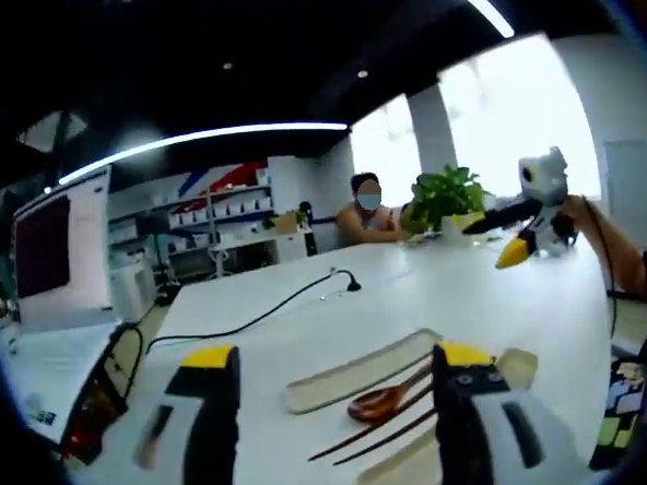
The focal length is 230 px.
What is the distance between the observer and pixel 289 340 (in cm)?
38.3

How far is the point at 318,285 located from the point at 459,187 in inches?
29.35

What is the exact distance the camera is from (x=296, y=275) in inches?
32.71

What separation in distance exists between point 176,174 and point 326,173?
11.085 feet

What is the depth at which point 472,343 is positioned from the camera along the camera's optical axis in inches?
10.15

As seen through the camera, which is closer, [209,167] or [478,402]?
[478,402]

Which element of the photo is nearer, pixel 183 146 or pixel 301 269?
pixel 301 269

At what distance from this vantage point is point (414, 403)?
18.9 cm

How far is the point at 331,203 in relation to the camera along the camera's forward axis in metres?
5.029

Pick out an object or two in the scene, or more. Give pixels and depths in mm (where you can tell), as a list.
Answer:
- seated person [367,212]: 1513 mm
- wooden spoon [385,401]: 194 mm
- potted plant [447,197]: 888 mm
- white table [419,290]: 510 mm
- black cable [277,306]

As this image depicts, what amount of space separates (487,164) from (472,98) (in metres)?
0.808

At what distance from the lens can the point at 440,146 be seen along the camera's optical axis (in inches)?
94.86

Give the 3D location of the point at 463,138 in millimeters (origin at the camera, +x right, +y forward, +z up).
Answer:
(1612, 2094, 1232)

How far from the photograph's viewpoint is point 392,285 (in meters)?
0.570

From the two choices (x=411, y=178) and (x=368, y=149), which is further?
(x=368, y=149)

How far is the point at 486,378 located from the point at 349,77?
10.655ft

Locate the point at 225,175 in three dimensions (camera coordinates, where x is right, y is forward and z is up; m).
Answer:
(-2.116, 4.469, 1.444)

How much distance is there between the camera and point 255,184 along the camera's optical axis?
4.711 metres
